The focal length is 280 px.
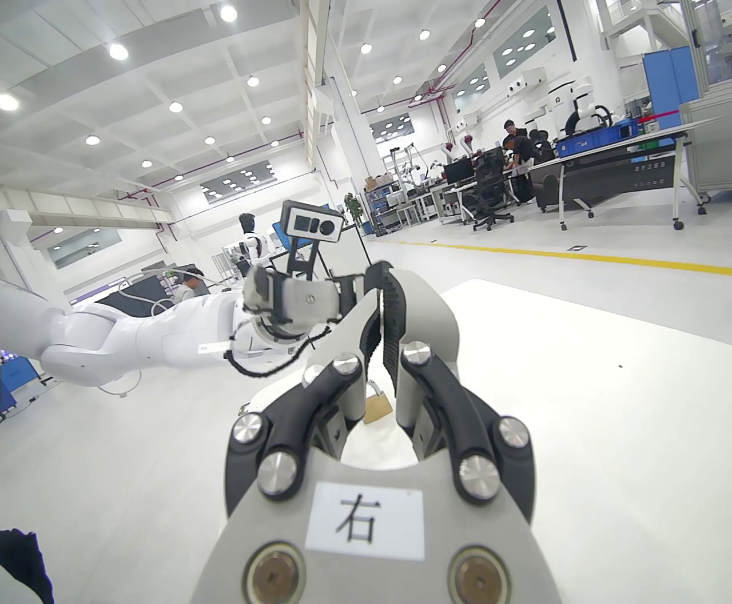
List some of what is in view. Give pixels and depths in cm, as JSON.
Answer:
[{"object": "padlock", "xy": [377, 408], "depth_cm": 38.5}]

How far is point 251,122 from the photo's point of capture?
5594mm

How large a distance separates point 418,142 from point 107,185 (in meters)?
6.981

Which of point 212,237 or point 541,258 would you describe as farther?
point 212,237

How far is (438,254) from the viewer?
4.038m

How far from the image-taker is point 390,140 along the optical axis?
660.8 centimetres

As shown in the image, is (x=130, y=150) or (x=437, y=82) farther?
(x=437, y=82)

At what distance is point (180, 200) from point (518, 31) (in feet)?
26.440

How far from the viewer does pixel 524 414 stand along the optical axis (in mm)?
294

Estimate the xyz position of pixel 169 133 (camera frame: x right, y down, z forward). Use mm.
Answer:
(-3704, -2813, 4798)

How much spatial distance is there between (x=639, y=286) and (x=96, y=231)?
8.185 meters

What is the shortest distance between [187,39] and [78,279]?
4.984 metres

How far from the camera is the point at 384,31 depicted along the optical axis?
13.957ft

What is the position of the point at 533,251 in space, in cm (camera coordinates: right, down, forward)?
(164.1, -32.5, 265.3)

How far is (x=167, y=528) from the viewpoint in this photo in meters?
1.212

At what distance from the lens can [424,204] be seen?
654.2cm

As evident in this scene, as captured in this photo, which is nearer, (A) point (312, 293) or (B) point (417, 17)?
(A) point (312, 293)

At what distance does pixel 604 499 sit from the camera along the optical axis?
7.48 inches
